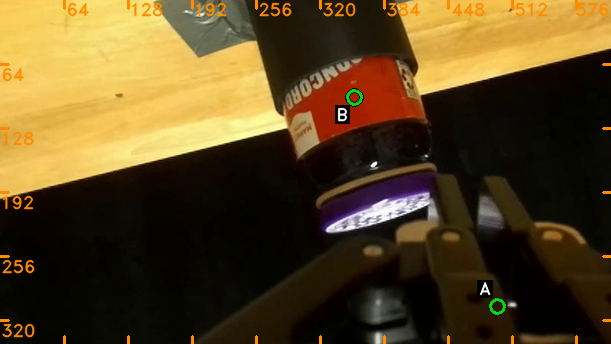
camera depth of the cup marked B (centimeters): 24.8
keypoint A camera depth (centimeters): 9.3
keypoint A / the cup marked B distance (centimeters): 16.6
